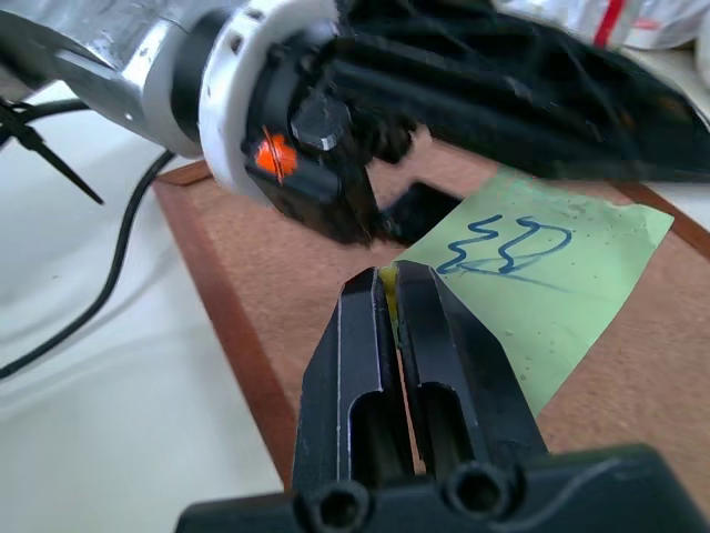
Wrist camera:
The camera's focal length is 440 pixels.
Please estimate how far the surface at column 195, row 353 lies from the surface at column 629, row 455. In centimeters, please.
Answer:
That's roughly 22.0 centimeters.
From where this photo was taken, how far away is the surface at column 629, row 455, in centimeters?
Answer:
It's 4.5 centimeters away.
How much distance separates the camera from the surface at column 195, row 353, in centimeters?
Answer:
The depth is 23.3 centimeters.
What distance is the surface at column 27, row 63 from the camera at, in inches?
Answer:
6.0 inches, roughly.
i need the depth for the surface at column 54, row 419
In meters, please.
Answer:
Roughly 0.208 meters.
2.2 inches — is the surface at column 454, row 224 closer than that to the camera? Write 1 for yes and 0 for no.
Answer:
0
